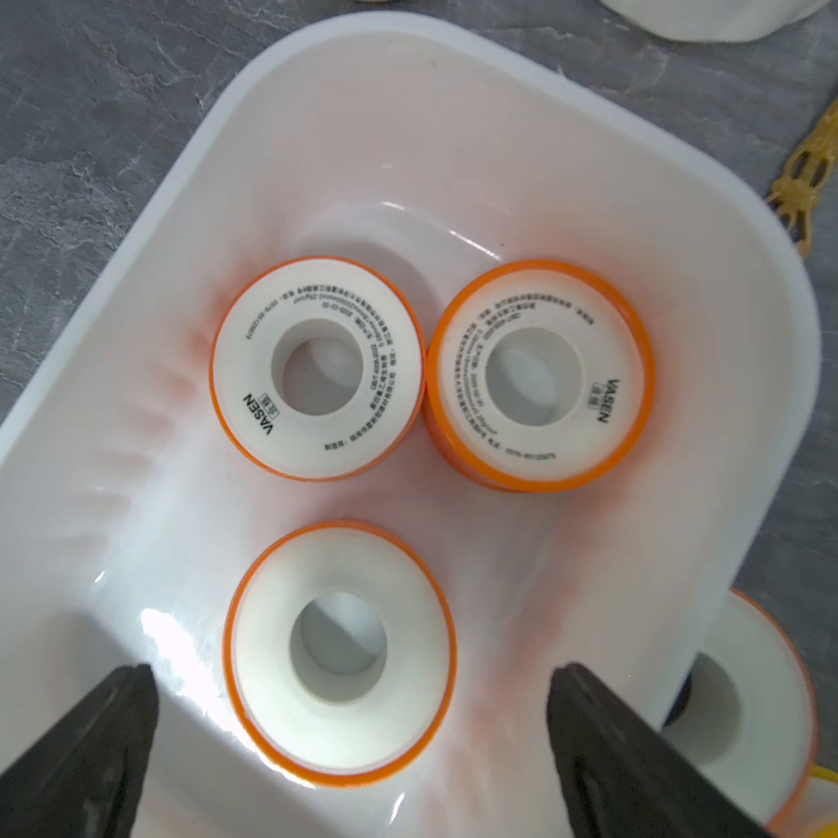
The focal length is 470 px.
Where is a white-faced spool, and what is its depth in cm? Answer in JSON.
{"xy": [540, 364], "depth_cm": 16.3}
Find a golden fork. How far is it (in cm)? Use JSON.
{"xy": [793, 197], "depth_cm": 17.7}
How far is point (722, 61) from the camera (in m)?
0.189
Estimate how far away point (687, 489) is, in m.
0.121
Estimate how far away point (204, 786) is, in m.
0.165
